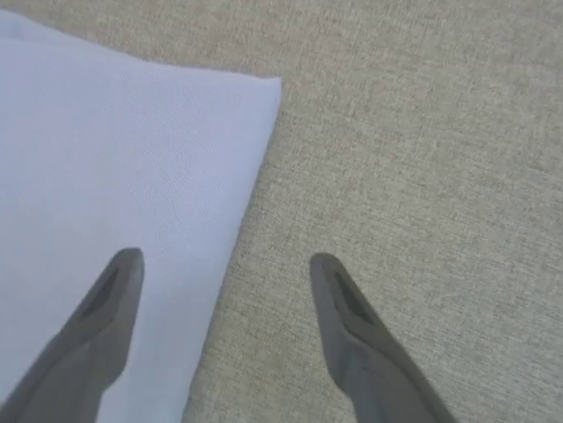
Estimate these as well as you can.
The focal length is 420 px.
Distance from camera: which is greater, the surface at <101, 317> or the surface at <62, 177>? surface at <62, 177>
Distance from camera: which is greater, the surface at <447, 75> or the surface at <39, 106>? surface at <447, 75>
Depth estimate for the surface at <504, 109>, please. Answer in cm. Digits only. 17.9
Estimate how far from the lens the surface at <479, 389> is. Answer in cm. Digits only. 16.3
camera to the surface at <559, 371> distance pls
Answer in cm. Digits only. 16.5
what's the real distance the surface at <447, 75> to the surface at <504, 109>
Answer in cm. Digits only. 2.5
